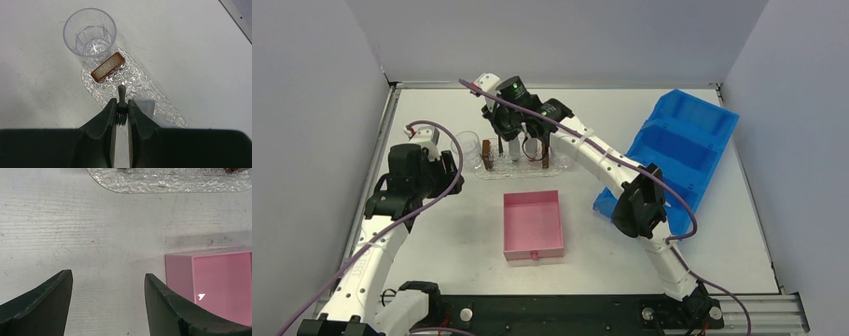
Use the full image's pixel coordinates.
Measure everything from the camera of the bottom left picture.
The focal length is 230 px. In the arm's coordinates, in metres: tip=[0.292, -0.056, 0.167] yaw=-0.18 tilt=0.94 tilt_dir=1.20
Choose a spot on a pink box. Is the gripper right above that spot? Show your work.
Pink box: at (245, 283)
Spot straight below the gripper: (82, 267)
Offset right in the image ~ 0.251 m
Offset up in the image ~ -0.027 m
Image right, in the arm's axes = (cos(yaw), sin(yaw)) = (cos(-0.18), sin(-0.18)) = (0.984, -0.179)
Image up, in the arm's axes = (-sin(yaw), cos(yaw)) = (0.179, 0.984)
Move = offset right * image right + offset up * image up = 0.251 * (0.984, -0.179) + (-0.027) * (0.179, 0.984) = (0.242, -0.071) m
New position = tip + move = (0.292, -0.056) + (0.242, -0.071) = (0.534, -0.127) m
Length of the move = sqrt(0.242**2 + (-0.071)**2) = 0.252 m
Lined up (within 0.02 m)? 0.252 >= 0.02, so no
